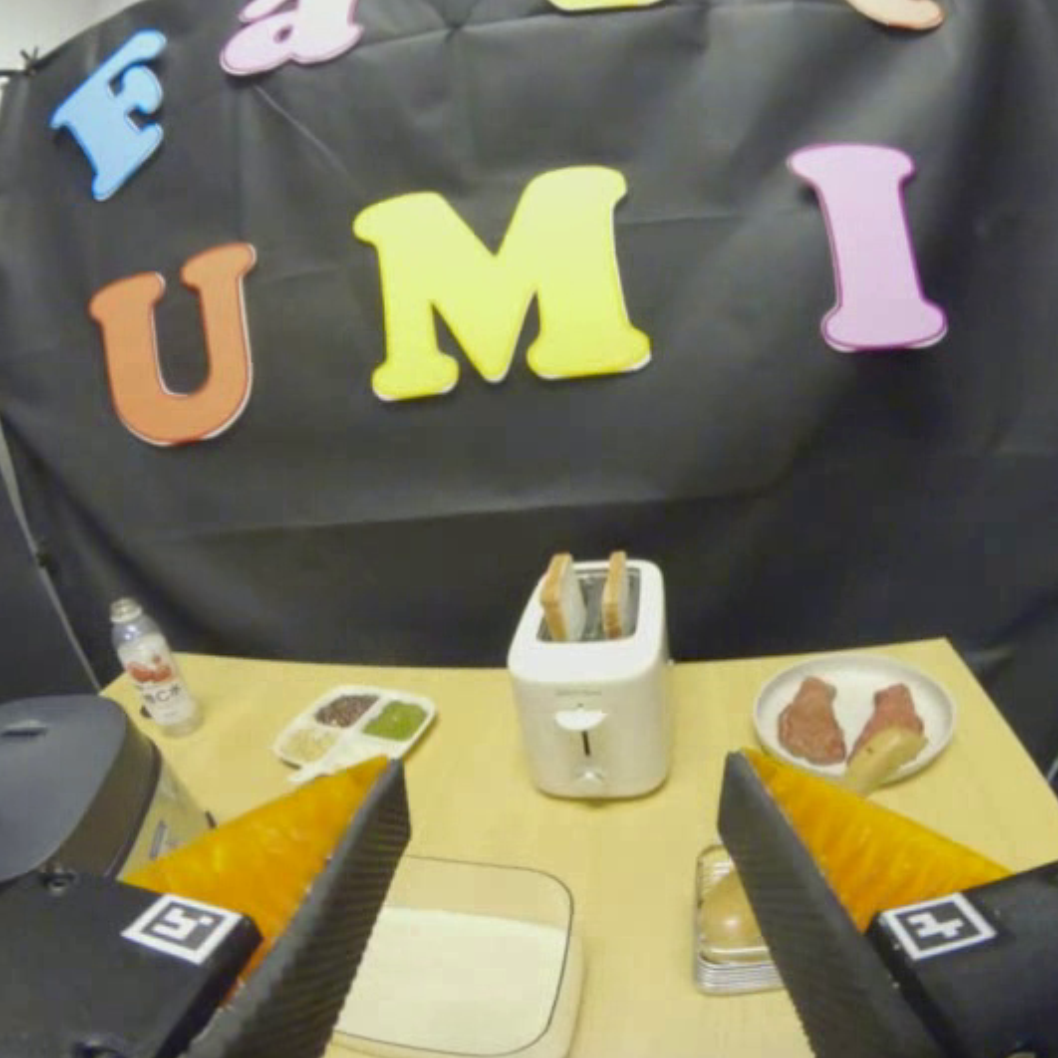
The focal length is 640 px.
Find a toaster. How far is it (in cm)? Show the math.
Pixel: (594, 678)
Endpoints: (511, 679), (668, 679)
Apparent size = 668 − 511 = 157 px
Actual size ≈ 12.5 cm
Depth = focal length × actual size ÷ apparent size = 640 × 12.5 ÷ 157 = 51.0 cm
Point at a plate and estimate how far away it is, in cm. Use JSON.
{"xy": [861, 672], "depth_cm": 61.3}
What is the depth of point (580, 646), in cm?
51.5
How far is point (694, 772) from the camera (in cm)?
54.3
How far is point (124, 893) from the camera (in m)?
0.063
